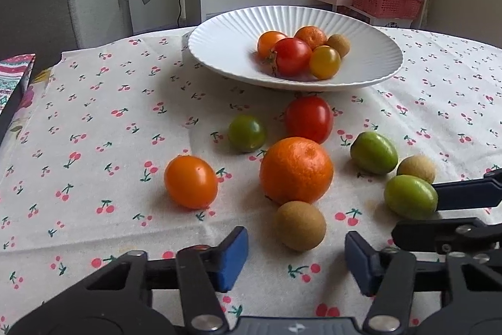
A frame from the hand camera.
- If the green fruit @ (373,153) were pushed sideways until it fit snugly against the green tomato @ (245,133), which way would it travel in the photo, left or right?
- left
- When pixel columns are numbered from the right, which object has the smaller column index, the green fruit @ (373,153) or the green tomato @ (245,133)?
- the green fruit
